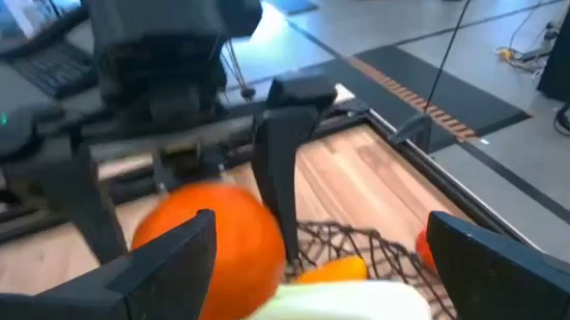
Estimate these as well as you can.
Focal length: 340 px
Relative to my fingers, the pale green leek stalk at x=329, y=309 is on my right.
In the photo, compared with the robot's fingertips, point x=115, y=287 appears lower.
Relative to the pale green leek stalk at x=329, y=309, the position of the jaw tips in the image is higher.
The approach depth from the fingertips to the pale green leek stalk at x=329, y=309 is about 126 millimeters.
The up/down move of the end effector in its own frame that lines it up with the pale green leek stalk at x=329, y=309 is 156 millimeters down.
